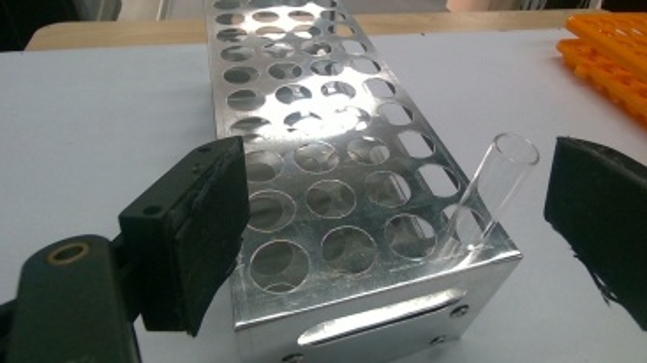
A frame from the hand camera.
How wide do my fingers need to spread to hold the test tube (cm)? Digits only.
1.3
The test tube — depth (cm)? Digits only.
11.5
